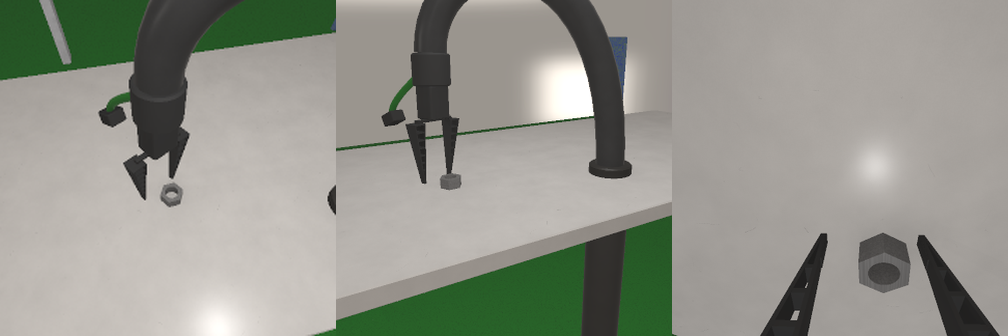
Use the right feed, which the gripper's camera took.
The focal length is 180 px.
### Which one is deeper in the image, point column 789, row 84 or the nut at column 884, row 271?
nut at column 884, row 271

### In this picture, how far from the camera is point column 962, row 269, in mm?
151

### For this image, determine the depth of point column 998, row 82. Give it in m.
0.095

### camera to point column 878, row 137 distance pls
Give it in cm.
11.9

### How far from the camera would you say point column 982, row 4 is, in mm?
85

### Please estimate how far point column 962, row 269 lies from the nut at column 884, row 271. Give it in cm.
7.0

